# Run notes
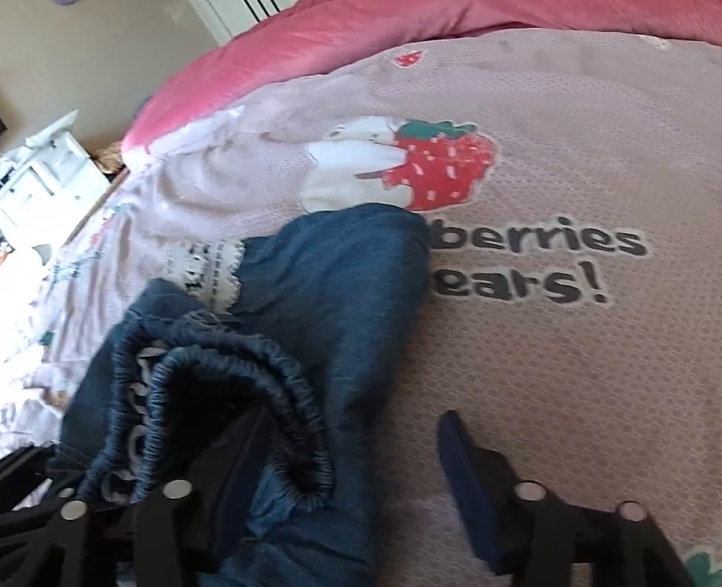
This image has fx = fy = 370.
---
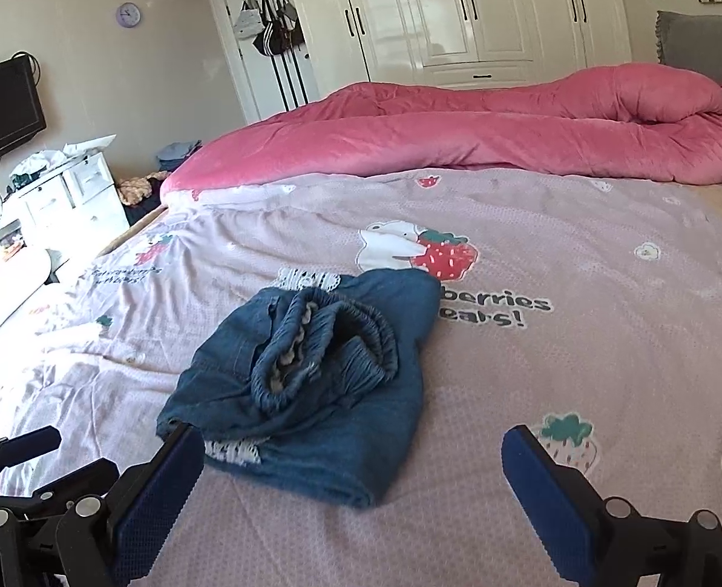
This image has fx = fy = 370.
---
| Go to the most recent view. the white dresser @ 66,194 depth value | 127 centimeters |
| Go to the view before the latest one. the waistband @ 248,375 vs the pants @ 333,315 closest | the waistband |
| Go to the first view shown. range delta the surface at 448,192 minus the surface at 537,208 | 3 centimeters |
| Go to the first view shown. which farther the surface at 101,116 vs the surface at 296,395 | the surface at 101,116 |
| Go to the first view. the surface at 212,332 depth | 12 centimeters |
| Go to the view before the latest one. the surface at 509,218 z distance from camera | 18 centimeters |
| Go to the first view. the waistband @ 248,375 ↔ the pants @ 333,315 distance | 4 centimeters |
